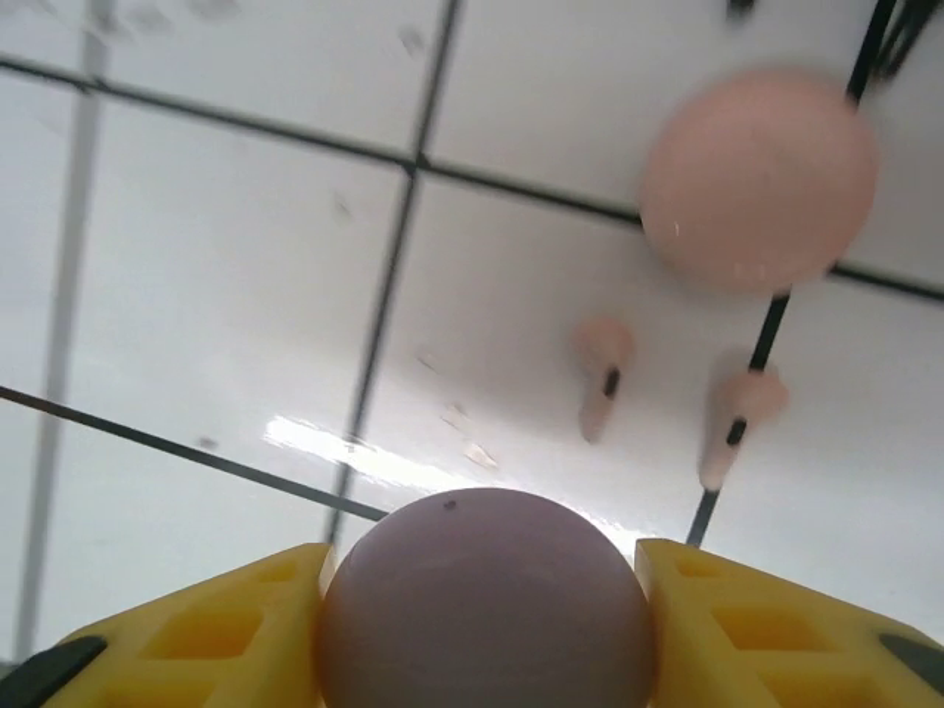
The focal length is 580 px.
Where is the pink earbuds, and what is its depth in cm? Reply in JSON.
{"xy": [602, 369], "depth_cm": 15.4}
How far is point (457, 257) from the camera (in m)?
0.157
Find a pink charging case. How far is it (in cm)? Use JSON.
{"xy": [758, 173], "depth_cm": 13.3}
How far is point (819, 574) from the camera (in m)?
0.155
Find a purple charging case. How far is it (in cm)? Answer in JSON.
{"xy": [484, 627], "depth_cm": 7.2}
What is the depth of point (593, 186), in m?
0.149
